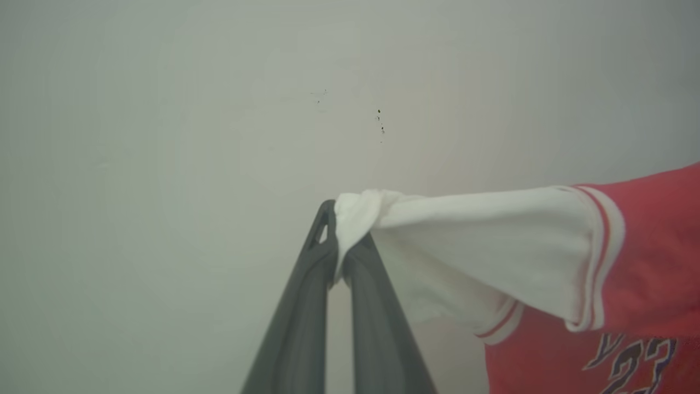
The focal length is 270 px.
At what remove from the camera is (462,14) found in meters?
0.417

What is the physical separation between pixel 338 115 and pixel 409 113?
0.114m

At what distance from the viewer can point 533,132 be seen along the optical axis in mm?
462

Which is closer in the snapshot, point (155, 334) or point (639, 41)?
point (155, 334)

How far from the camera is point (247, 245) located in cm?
37.6

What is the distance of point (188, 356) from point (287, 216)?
248mm

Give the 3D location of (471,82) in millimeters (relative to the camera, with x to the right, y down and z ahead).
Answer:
(201, -175, 433)

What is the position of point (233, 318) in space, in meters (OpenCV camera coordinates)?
(-0.165, 0.186, 0.381)

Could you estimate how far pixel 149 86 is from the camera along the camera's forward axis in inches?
13.49

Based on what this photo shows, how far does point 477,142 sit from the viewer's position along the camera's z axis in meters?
0.446

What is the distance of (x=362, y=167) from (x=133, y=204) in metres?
0.318

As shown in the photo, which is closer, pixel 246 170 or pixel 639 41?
pixel 246 170

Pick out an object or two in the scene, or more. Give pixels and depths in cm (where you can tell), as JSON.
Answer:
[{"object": "pale wall", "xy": [219, 109], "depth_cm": 36.4}, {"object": "garment", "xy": [651, 258]}]

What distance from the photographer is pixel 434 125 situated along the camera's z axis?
16.93 inches

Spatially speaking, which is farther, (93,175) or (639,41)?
(639,41)

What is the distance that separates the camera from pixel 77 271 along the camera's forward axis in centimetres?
34.3

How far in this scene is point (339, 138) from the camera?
40.1cm

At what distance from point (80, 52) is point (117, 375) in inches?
17.49
